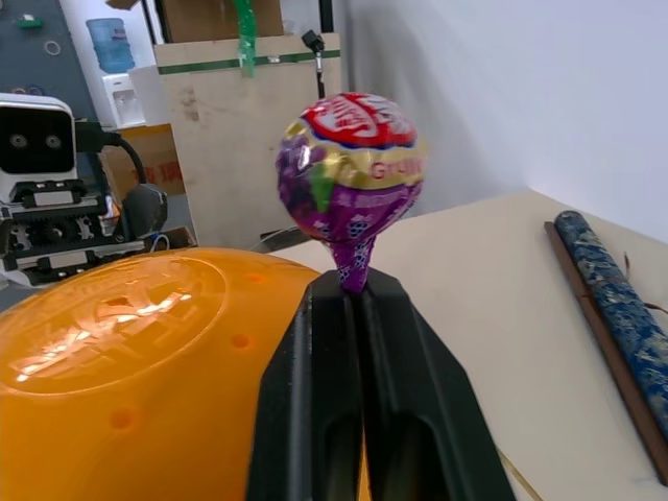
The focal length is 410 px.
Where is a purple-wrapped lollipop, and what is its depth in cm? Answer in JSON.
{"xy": [349, 171], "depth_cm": 7.4}
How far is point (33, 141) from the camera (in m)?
0.23
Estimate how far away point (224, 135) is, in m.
0.94
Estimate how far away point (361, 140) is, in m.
0.08
